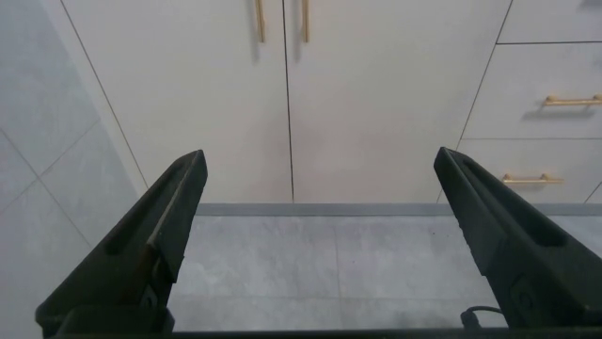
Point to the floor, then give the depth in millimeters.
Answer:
(320, 264), 894 millimeters

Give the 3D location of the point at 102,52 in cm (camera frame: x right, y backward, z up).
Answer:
(-40.7, -61.5, 24.6)

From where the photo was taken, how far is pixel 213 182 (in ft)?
2.836

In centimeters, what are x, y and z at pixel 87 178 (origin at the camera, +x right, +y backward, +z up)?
(-48.0, -67.2, -1.4)

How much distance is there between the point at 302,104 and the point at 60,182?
1.725ft

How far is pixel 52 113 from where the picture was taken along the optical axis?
1.898ft

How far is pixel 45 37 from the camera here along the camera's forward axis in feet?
1.839

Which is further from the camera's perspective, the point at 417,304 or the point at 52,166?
the point at 417,304

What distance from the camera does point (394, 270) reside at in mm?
868

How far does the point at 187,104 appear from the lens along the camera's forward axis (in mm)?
696

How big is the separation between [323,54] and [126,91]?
0.444 meters

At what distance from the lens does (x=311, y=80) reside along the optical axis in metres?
0.656

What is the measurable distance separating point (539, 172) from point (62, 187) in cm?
117.9

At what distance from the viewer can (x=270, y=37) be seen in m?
0.597

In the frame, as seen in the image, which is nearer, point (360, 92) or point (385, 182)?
point (360, 92)

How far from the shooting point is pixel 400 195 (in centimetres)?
89.9

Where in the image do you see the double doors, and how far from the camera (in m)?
[281,94], 0.679 m

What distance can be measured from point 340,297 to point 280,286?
0.165 meters
